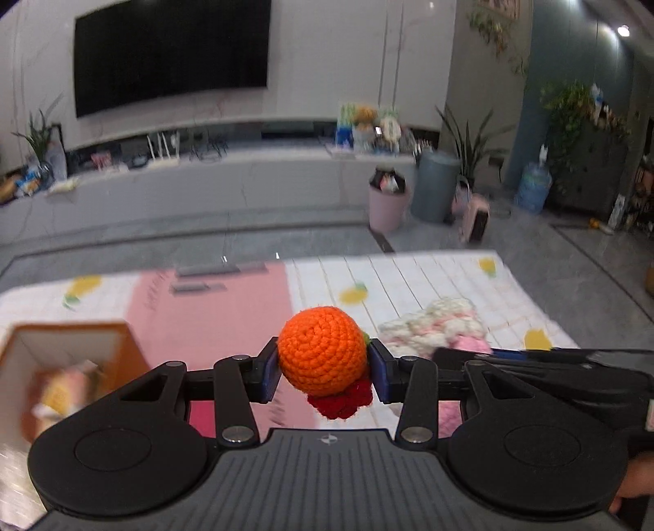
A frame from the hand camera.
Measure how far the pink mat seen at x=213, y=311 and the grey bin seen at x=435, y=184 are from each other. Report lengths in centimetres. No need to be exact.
That's roughly 148 cm.
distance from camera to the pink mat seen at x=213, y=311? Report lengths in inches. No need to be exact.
The pink mat seen at x=213, y=311 sits about 17 in away.
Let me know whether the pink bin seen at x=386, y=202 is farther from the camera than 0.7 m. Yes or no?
Yes.
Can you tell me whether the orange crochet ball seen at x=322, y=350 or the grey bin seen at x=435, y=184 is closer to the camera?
I'd say the orange crochet ball.
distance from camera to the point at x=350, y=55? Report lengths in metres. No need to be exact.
1.45 m or so.
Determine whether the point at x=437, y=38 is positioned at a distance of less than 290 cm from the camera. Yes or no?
Yes.
